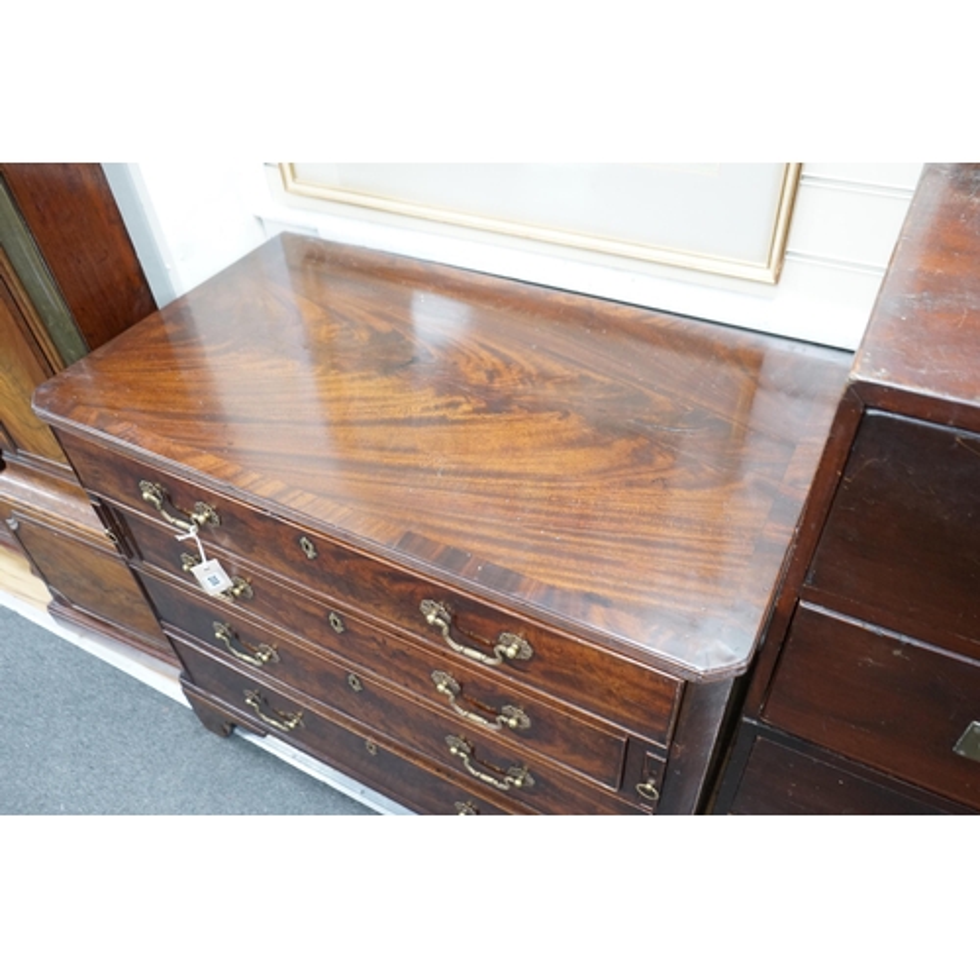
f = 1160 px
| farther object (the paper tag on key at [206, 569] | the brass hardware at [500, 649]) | paper tag on key |
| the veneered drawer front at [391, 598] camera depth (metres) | 1.25 |
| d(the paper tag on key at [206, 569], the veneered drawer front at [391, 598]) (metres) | 0.28 |
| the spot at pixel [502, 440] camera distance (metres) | 1.26 |
